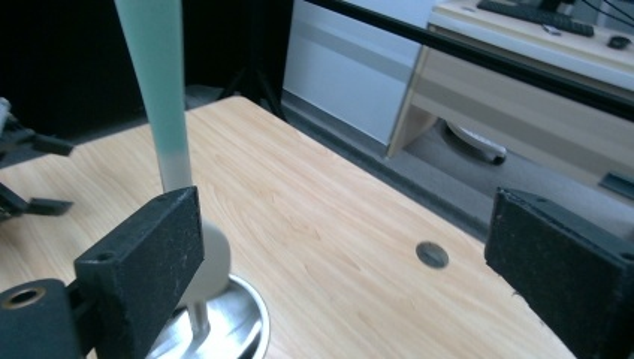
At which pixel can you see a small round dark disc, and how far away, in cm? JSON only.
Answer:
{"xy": [432, 255], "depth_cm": 47.8}

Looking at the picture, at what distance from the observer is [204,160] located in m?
0.567

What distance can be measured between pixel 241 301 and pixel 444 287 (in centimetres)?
26.7

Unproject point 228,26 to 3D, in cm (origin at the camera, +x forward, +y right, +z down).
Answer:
(175.6, -47.6, -83.8)

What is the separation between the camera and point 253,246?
44.5 centimetres

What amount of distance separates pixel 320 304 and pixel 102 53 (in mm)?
1606

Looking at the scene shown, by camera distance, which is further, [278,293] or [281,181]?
[281,181]

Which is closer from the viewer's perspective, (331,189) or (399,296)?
(399,296)

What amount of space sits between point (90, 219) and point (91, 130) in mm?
1434

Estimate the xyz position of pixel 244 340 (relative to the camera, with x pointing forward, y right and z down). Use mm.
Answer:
(347, -76, 172)

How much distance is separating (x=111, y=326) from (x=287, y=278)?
36.5 centimetres

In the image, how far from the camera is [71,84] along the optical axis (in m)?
1.419

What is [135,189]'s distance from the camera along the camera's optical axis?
1.621ft

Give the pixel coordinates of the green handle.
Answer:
(160, 90)

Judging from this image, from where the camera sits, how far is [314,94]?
1805 millimetres

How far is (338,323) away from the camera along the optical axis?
378mm

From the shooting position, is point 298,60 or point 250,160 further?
point 298,60

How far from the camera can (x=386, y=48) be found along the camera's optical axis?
1.419 m

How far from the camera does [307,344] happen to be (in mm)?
355
